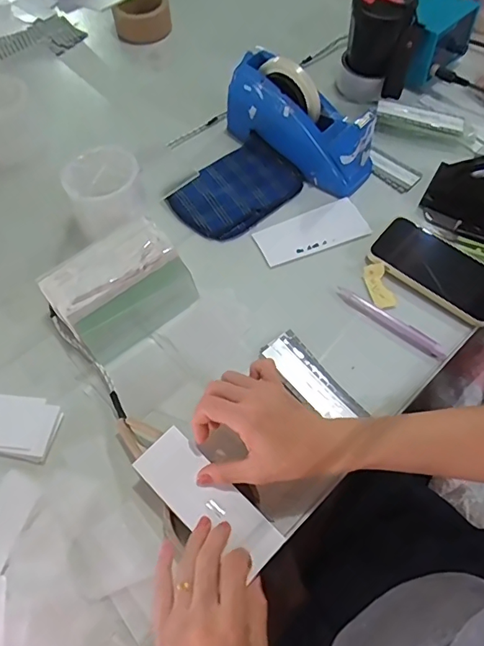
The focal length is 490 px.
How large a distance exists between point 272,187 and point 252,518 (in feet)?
1.423

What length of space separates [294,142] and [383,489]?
1.488ft

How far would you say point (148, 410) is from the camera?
0.518 meters

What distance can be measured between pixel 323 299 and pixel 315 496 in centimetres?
22.8

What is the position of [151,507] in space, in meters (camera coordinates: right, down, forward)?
(-0.088, 0.178, 0.469)

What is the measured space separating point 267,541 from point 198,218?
15.72 inches

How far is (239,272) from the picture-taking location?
603 millimetres

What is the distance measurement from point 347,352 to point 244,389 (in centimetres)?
16.6

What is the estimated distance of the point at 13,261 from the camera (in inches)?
23.63

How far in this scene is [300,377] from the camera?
527 millimetres

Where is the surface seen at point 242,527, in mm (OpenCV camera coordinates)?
(1, 180, 428)

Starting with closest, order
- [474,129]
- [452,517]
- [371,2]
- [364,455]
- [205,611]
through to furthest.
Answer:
[205,611], [364,455], [452,517], [371,2], [474,129]

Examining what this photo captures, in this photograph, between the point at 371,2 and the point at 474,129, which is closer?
the point at 371,2

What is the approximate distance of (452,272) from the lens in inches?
23.60

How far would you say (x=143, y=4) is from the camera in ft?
2.682

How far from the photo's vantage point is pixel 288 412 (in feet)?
1.411

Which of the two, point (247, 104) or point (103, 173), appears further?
point (247, 104)

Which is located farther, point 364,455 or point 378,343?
point 378,343

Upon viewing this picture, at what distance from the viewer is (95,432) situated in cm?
50.3

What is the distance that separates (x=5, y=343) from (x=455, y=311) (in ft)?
1.717

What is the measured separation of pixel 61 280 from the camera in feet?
1.710

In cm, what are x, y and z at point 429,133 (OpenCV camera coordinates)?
(26.9, -27.2, 69.8)

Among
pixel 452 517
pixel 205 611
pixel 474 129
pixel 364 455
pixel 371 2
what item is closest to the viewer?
pixel 205 611
